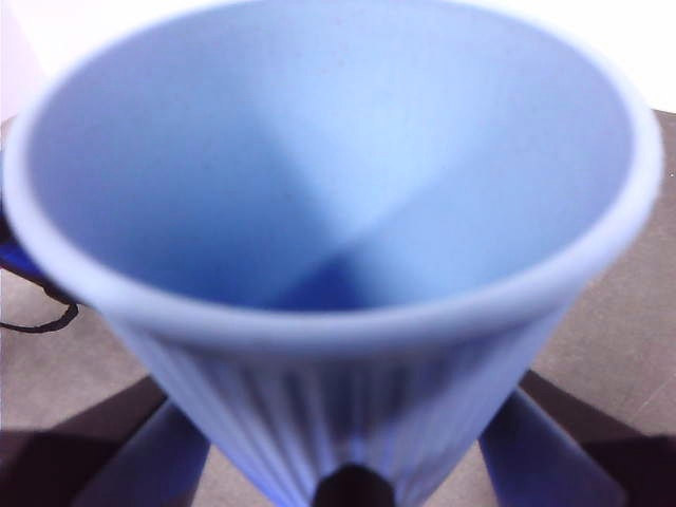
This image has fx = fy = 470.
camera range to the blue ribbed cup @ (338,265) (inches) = 5.1
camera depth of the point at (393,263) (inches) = 4.9
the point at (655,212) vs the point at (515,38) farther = point at (655,212)
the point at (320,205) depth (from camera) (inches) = 4.6
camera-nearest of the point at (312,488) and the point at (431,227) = point at (312,488)
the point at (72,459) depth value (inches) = 2.4
